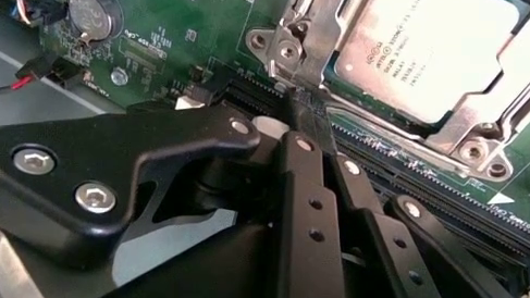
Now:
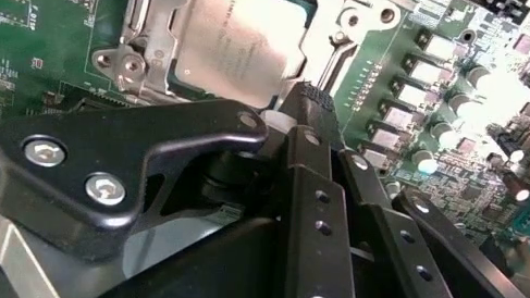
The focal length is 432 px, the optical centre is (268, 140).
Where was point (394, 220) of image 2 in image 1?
on the gripper
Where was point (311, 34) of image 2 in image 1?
[518, 42]
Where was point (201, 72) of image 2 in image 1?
[365, 70]
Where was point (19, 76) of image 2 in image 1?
[172, 46]
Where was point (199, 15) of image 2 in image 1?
[377, 4]
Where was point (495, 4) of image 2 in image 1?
out of view
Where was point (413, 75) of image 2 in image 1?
out of view
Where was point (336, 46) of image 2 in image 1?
out of view
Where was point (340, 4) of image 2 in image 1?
out of view
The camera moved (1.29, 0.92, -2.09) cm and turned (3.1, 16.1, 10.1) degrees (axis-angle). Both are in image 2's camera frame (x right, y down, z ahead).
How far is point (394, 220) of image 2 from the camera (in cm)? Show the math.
In image 1: it moves with the camera, so can't triangulate
Estimated depth ≈ 9.9 cm
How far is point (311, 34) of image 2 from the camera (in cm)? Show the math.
In image 1: (518, 42)
Lens distortion: small
Corrected for the turn = (518, 42) rotated by (-3.1, -16.1, -10.1) degrees = (358, 48)
Disparity in x = 358 - 311 = 47 px
Pixels from centre = 358 - 268 = 90 px
Depth = (focal length · move right - pixels from centre · move ahead) / disparity = (432 · 1.29 - 90 · (-2.09)) / 47 = (557.28 - (-188.1)) / 47 = 745.38 / 47 = 15.9 cm
